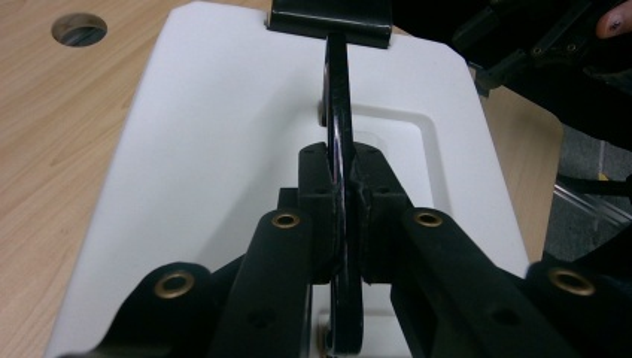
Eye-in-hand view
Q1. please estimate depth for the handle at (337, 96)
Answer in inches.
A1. ~4.9 in

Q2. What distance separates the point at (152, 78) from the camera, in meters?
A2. ~0.160 m

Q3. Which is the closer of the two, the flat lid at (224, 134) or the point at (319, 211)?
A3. the point at (319, 211)

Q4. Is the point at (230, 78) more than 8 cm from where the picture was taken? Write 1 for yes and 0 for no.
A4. 1

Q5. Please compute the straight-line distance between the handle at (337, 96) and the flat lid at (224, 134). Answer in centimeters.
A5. ~6.3 cm

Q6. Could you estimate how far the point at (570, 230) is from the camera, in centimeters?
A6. ~106.3 cm

